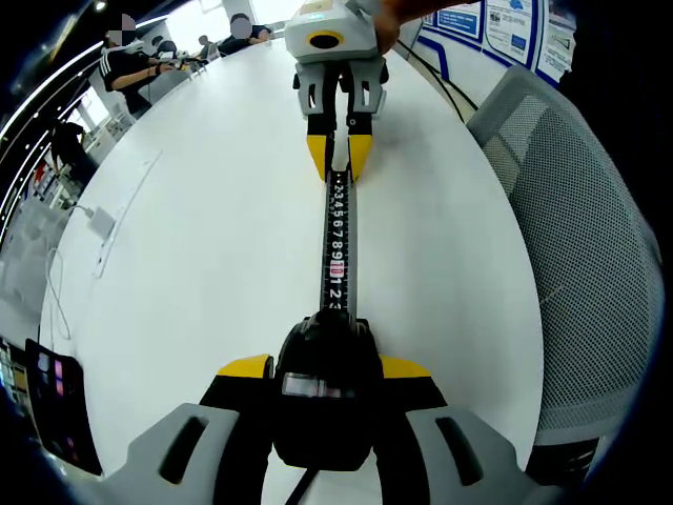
<question>From the camera, how far is point (186, 295)? I need it in centimeters. A rough figure will do.</question>
<answer>The camera is 19 centimetres from point (186, 295).</answer>
<question>What's the camera's distance to point (402, 94)? I need it in centimeters. A rough figure will do.</question>
<answer>Looks like 32 centimetres.</answer>
<question>how far away is point (274, 138) from the camera in this shot
I need it in centimeters. A rough figure will do.</question>
<answer>It's roughly 28 centimetres from the lens.</answer>
<question>Who is nearer to the camera, point (392, 99) or point (160, 268)?</question>
<answer>That would be point (160, 268).</answer>
<question>dist point (392, 99) to point (186, 295)? I need it in centimeters. A rough figure will do.</question>
<answer>42 centimetres</answer>
